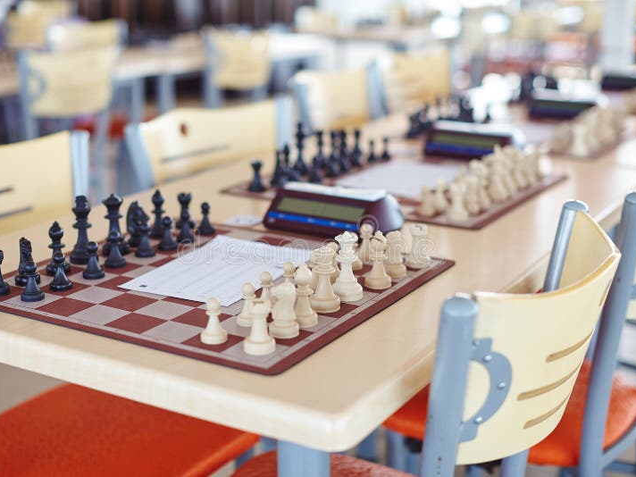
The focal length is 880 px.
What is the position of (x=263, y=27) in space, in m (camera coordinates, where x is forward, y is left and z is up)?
(9.50, 0.59, 2.28)

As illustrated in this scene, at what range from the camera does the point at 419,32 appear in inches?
281

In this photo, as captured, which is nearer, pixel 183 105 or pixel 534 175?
pixel 534 175

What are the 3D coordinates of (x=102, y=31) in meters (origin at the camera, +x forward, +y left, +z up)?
(5.82, 1.43, 1.37)

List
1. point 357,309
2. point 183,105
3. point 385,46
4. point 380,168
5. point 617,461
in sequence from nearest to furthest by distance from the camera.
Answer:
1. point 357,309
2. point 617,461
3. point 380,168
4. point 385,46
5. point 183,105

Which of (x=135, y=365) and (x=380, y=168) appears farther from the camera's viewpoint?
(x=380, y=168)

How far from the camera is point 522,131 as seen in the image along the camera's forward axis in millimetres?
2800

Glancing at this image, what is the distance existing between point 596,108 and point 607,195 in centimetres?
85

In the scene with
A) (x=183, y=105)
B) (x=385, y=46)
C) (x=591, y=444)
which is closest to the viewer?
(x=591, y=444)

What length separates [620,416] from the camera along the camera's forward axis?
5.35 feet

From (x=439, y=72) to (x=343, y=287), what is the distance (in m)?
2.82

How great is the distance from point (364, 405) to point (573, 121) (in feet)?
6.33

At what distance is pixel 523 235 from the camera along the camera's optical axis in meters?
1.64

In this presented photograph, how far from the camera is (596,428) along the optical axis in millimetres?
1481

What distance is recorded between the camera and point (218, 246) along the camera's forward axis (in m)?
1.53

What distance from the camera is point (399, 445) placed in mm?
2134

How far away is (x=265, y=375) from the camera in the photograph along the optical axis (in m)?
1.03

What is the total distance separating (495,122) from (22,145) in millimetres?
1643

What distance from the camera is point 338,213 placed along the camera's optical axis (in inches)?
61.7

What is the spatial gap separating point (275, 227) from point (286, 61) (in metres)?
5.19

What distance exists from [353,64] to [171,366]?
636cm

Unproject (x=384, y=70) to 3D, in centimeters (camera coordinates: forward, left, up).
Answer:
(365, -28, 70)

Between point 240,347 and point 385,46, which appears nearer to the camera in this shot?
point 240,347
